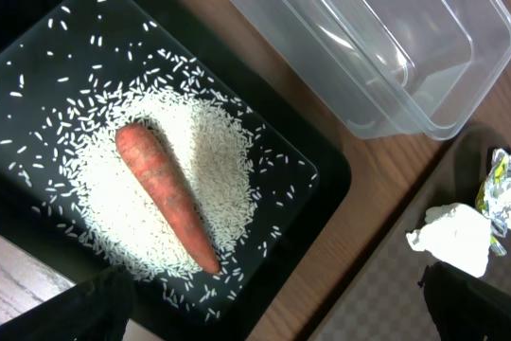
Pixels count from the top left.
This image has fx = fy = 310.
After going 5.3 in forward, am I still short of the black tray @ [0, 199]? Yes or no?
no
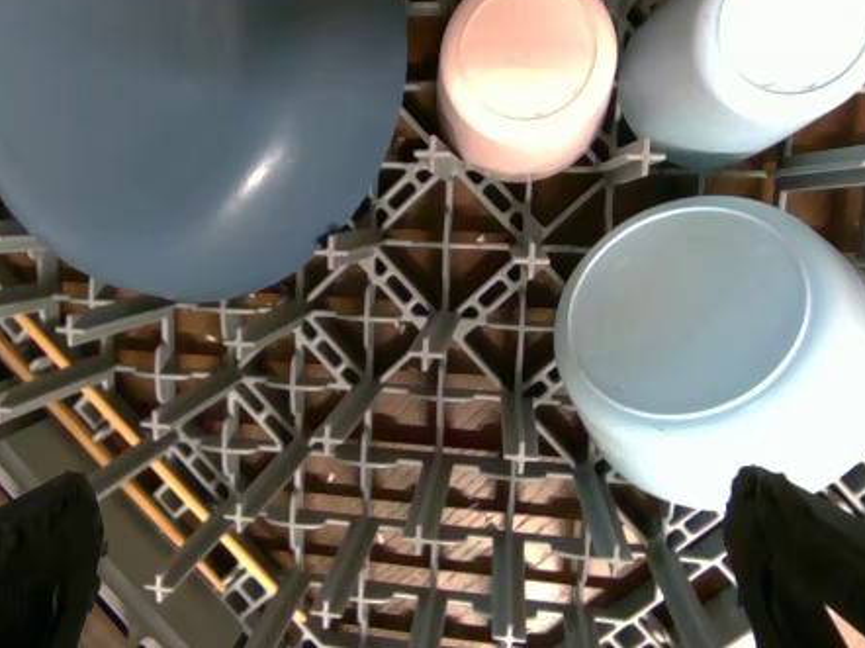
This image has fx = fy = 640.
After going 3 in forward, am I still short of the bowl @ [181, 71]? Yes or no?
yes
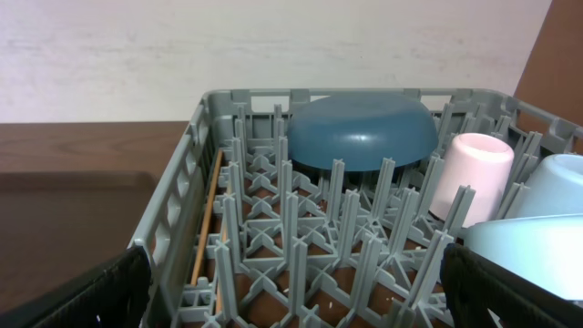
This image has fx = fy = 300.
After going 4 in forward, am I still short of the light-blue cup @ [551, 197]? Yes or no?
yes
